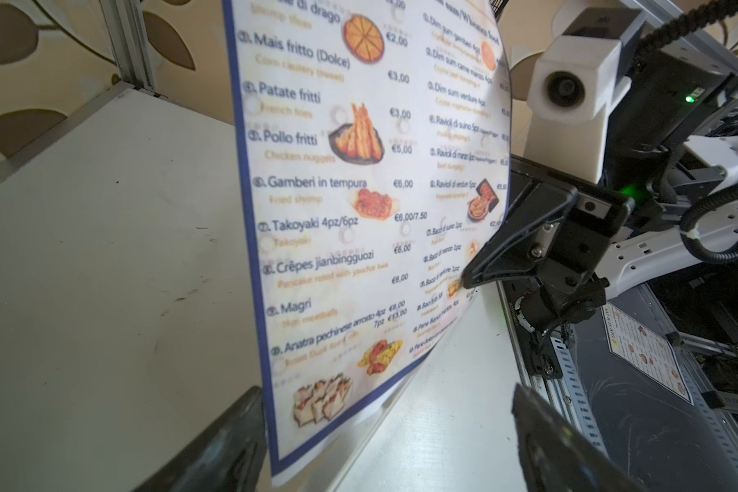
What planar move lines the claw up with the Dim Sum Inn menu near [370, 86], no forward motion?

Left by 0.9cm, up by 9.2cm

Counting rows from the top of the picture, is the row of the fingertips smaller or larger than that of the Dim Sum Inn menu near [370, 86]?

Larger

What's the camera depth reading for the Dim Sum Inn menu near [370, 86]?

10.8cm

